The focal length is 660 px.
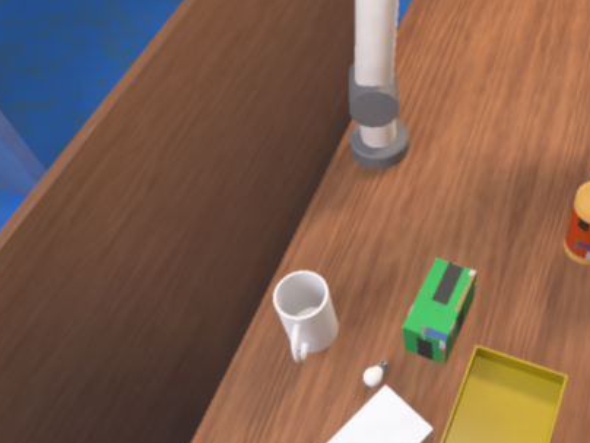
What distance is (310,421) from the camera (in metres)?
0.899

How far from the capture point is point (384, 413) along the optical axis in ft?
2.600

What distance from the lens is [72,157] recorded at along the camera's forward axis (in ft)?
3.102

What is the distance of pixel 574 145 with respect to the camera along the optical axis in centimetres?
109.0

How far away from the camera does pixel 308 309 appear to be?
998 mm

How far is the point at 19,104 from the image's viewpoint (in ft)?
8.439

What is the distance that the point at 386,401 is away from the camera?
801 millimetres

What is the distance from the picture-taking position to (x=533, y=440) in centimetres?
81.9
